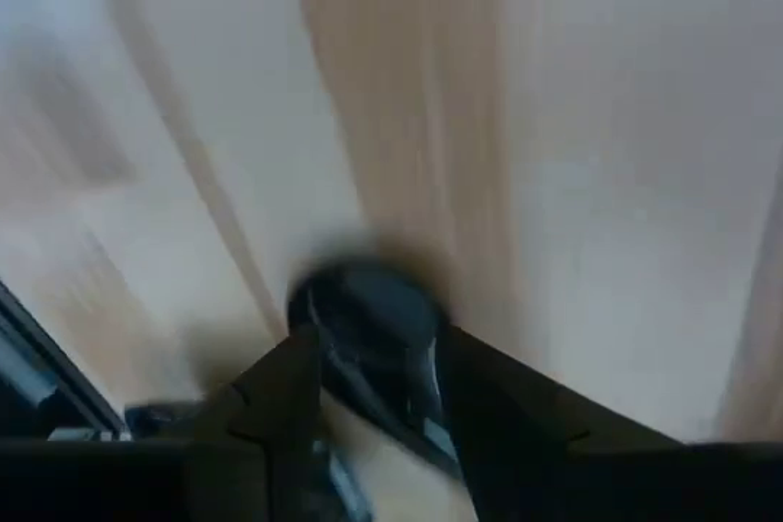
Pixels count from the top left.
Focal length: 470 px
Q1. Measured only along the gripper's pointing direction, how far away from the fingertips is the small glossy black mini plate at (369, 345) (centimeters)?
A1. ~1.8 cm

